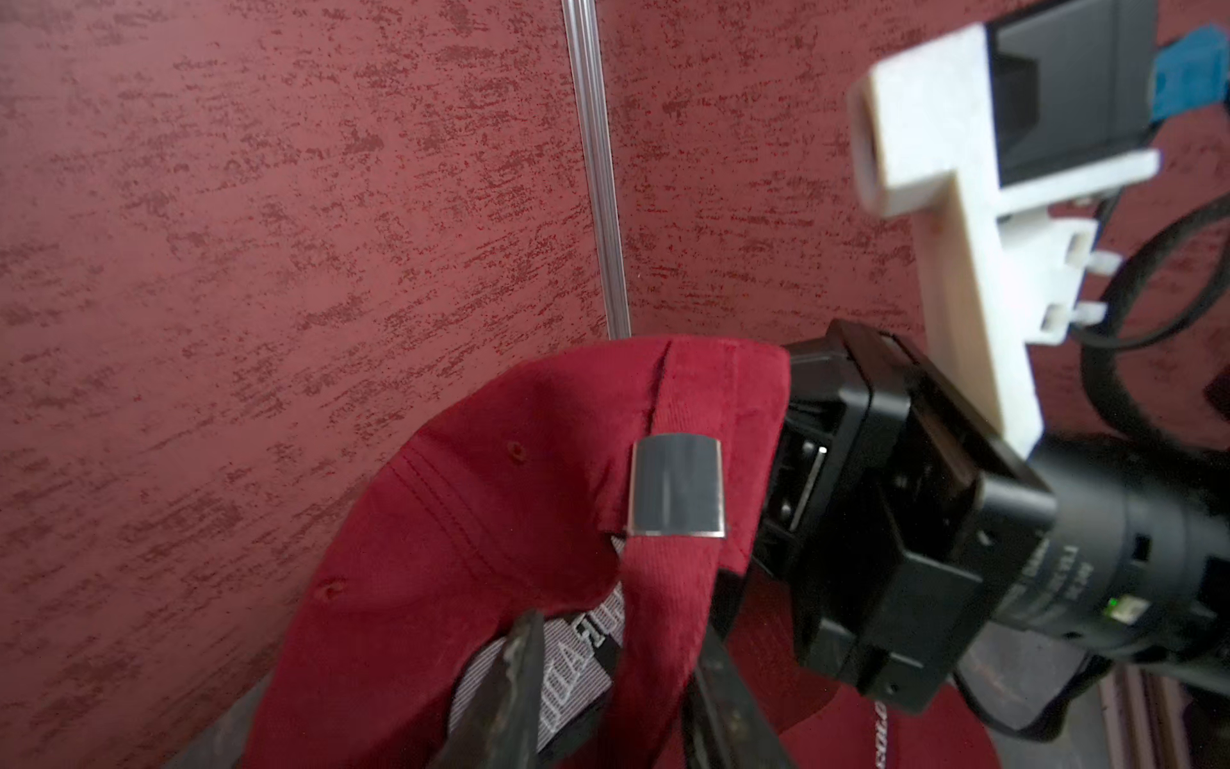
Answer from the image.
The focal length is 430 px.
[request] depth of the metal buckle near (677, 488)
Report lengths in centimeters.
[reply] Approximately 8.1 cm.
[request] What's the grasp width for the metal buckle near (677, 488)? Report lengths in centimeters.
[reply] Somewhere near 1.7 cm.
